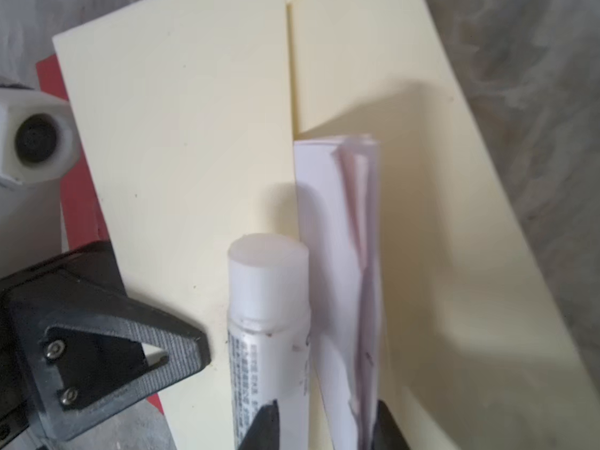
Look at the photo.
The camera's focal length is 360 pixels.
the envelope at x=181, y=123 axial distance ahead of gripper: 0.064 m
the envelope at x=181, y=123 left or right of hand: left
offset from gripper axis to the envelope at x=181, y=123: left by 0.045 m; up by 0.059 m
